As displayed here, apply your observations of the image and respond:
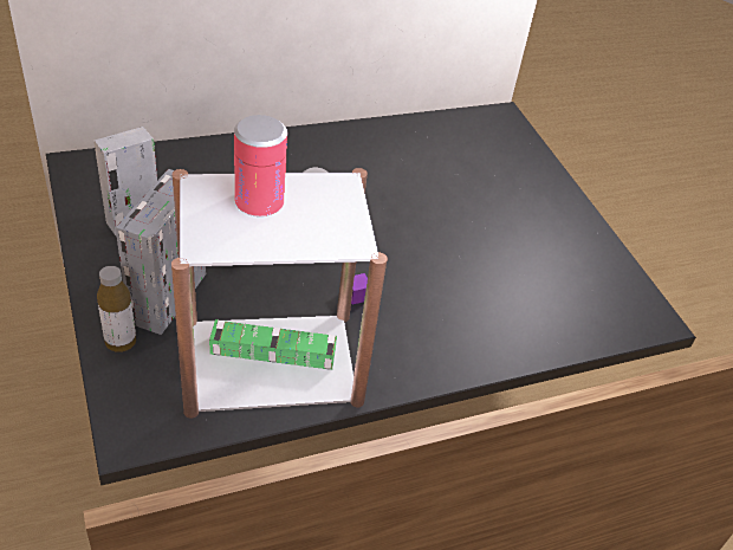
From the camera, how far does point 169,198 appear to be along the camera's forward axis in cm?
132.7

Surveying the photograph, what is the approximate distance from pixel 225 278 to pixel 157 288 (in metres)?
0.190

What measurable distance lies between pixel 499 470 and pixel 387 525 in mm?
150

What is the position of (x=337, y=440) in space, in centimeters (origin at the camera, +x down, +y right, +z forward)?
(39.3, -6.9, 205.1)

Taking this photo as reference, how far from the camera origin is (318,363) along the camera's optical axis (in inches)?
54.03

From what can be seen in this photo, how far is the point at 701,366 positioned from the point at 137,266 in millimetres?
808

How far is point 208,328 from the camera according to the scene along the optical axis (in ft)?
4.654

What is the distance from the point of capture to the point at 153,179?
5.006 ft

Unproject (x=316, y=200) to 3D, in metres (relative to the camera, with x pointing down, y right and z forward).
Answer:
(-0.103, -0.069, 1.203)

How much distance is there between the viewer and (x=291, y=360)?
1.372m

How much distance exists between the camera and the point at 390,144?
1.838 m

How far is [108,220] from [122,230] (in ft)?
1.028

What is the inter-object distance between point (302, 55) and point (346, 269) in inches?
23.40

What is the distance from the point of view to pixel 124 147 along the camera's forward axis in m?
1.448

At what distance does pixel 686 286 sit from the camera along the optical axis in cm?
256.1

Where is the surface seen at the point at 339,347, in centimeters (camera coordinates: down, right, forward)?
(11.8, -4.3, 141.7)

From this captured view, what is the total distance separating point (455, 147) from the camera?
1857 millimetres

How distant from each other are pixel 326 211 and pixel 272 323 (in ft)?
1.043
